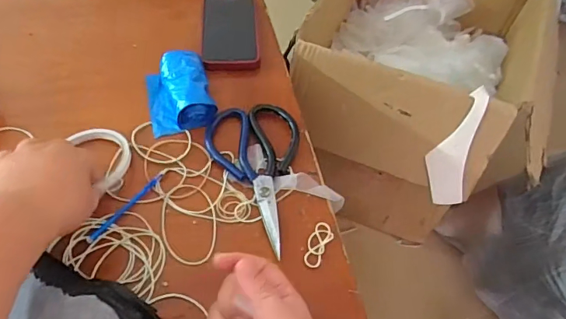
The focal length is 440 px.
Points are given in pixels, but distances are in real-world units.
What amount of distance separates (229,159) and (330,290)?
0.18m

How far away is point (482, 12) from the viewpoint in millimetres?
890

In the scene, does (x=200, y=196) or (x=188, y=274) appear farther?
(x=200, y=196)

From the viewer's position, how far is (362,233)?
91.5cm

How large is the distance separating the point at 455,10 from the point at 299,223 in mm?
620

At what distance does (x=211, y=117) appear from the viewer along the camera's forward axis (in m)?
0.51

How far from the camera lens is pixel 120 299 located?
334 millimetres

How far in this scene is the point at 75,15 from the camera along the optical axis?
0.62 metres

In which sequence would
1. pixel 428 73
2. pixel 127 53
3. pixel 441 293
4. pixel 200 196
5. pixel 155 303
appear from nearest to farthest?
pixel 155 303 < pixel 200 196 < pixel 127 53 < pixel 428 73 < pixel 441 293

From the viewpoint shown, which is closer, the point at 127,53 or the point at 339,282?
the point at 339,282

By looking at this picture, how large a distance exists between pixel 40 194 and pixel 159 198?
139 millimetres

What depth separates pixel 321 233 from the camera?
44.2 cm

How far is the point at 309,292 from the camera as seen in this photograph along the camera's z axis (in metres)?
0.41

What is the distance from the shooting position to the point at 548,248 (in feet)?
2.12

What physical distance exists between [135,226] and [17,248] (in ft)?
0.48

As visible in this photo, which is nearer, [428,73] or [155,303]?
[155,303]

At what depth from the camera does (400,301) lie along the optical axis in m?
0.88

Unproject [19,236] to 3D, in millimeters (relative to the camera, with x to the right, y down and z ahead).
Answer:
(-178, 52, 296)

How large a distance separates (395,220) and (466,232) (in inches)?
5.22

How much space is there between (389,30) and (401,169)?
0.34 m

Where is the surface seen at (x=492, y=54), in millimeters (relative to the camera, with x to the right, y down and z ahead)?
(379, -190, 790)

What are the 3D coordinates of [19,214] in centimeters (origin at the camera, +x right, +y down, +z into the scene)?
(-18.3, 3.8, 30.4)

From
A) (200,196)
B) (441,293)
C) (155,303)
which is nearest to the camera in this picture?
(155,303)
